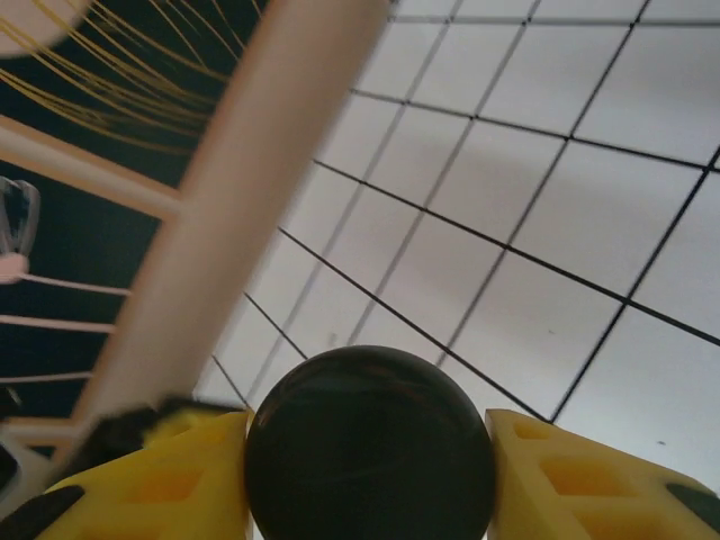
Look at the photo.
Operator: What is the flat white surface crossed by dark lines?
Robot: A tiled surface
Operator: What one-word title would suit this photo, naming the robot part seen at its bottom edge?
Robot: Gripper
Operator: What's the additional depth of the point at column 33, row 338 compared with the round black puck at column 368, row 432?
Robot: 455 mm
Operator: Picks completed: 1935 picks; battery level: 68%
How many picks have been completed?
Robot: 1935 picks have been completed.
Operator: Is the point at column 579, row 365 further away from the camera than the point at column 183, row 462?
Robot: Yep
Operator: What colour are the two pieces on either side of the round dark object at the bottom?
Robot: They are yellow.
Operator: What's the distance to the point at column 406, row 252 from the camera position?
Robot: 438 mm
